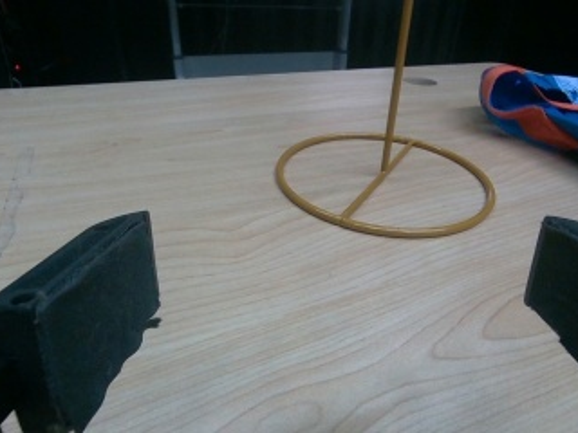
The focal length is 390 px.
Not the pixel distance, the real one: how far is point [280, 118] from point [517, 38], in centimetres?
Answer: Around 141.3 centimetres.
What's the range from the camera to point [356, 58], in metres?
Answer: Around 2.407 metres.
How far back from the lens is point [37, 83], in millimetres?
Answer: Around 1657 millimetres.
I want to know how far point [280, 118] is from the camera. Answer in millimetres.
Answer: Around 407 millimetres.
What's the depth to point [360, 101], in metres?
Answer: Around 0.463 metres.
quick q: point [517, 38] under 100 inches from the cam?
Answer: Yes.
